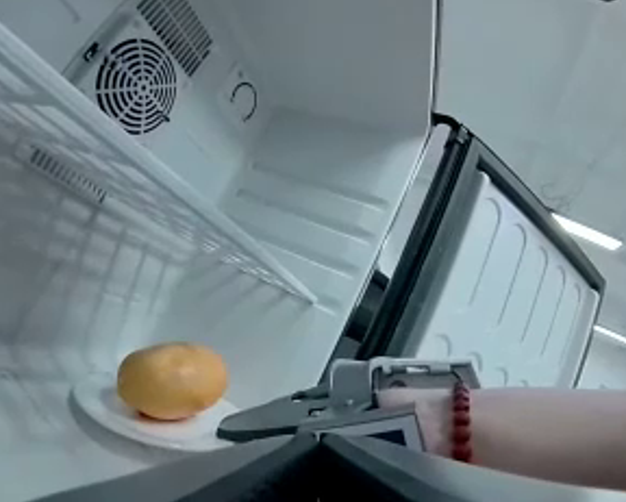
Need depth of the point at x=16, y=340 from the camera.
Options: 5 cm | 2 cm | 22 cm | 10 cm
22 cm
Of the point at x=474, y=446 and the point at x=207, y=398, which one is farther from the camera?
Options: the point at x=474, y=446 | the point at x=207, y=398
the point at x=207, y=398
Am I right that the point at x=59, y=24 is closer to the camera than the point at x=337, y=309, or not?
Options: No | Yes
Yes
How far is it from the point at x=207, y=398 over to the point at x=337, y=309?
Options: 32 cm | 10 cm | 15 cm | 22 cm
15 cm
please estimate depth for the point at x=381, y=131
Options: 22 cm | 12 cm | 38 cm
38 cm
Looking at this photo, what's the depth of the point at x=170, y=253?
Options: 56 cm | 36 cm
36 cm
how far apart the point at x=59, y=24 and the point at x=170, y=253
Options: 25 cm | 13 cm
25 cm
